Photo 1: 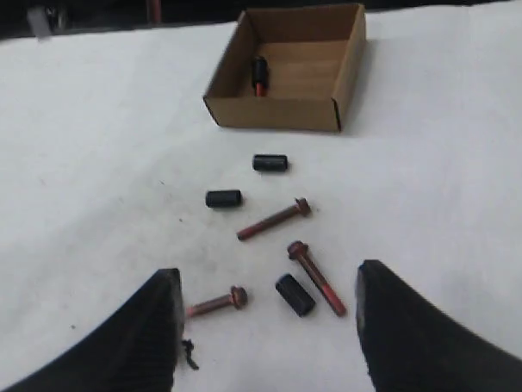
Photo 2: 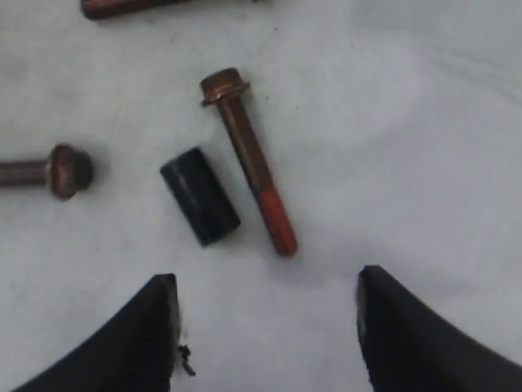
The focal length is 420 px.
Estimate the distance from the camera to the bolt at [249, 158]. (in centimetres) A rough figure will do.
About 16 cm.
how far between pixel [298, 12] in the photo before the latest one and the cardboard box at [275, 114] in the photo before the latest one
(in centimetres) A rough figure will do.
Around 15 cm.
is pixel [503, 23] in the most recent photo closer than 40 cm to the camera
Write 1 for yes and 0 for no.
1
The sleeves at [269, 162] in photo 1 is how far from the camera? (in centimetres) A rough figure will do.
42 cm, roughly.
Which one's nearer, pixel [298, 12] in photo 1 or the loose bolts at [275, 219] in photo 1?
The closer one is the loose bolts at [275, 219] in photo 1.
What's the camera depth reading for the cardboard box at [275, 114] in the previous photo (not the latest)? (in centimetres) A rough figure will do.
The cardboard box at [275, 114] in the previous photo (not the latest) sits about 44 cm away.
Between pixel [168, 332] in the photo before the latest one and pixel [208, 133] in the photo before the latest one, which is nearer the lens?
It's pixel [168, 332] in the photo before the latest one.
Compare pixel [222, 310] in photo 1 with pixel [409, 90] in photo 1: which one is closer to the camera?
Pixel [222, 310] in photo 1 is closest.
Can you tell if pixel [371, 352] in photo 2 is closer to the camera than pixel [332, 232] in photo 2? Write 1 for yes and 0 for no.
1
